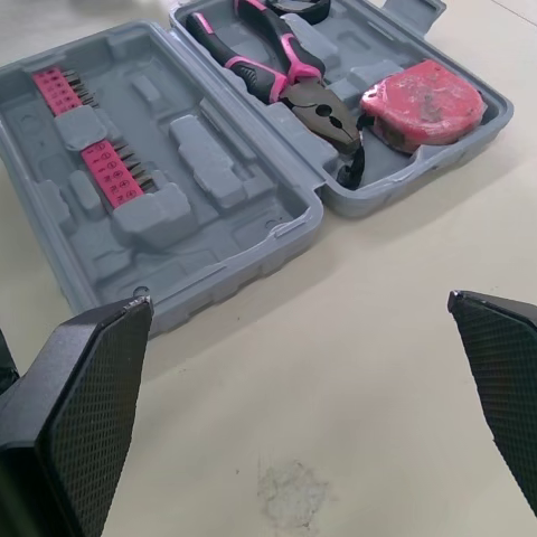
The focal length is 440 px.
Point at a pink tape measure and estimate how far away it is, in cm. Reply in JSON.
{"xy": [425, 100], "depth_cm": 24.2}
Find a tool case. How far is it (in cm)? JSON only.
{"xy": [236, 214], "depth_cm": 21.7}
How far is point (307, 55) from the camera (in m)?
0.267
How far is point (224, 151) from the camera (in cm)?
23.6
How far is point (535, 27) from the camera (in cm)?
33.2
